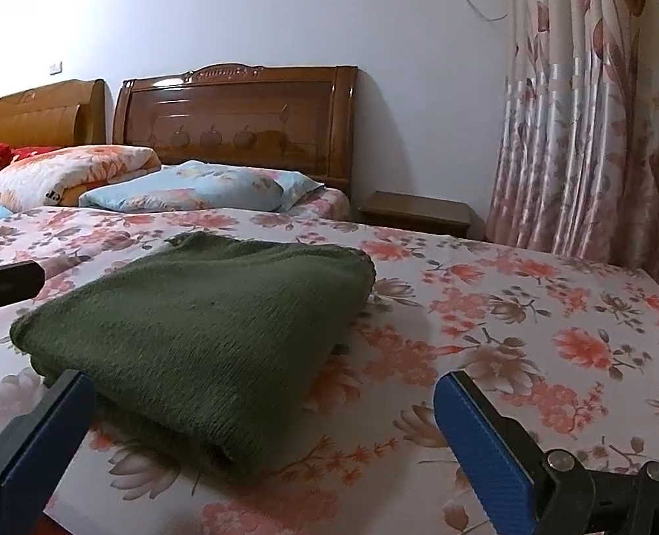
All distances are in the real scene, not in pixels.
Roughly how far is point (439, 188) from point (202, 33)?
1524mm

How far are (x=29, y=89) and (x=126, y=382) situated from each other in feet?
11.263

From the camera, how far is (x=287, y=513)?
18.7cm

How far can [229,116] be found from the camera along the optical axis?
6.329 ft

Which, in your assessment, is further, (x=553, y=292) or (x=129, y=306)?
(x=553, y=292)

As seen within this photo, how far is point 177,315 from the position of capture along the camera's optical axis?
24.0 cm

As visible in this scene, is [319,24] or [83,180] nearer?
[83,180]

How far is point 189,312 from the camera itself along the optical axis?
244 millimetres

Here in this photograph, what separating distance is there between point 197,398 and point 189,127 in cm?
209.6

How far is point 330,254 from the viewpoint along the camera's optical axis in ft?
1.191

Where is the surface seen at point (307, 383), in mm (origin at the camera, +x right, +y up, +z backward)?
(-12, -71, -240)

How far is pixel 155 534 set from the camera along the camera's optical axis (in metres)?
0.160

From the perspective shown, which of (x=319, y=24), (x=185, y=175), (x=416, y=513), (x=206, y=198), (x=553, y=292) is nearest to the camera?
(x=416, y=513)

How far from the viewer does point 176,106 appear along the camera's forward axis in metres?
1.997

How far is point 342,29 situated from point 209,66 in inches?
30.15

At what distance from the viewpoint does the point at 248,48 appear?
6.170 feet

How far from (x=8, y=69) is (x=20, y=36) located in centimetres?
34.2

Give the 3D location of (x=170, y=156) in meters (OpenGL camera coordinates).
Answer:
(-0.863, 0.615, -2.047)

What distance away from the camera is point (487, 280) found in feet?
1.607

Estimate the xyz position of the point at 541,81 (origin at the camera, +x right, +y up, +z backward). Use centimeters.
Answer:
(61.1, 50.0, -93.0)

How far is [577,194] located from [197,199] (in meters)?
0.955

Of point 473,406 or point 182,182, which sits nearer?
point 473,406

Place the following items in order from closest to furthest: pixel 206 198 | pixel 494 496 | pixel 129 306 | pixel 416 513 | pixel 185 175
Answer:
1. pixel 494 496
2. pixel 416 513
3. pixel 129 306
4. pixel 206 198
5. pixel 185 175
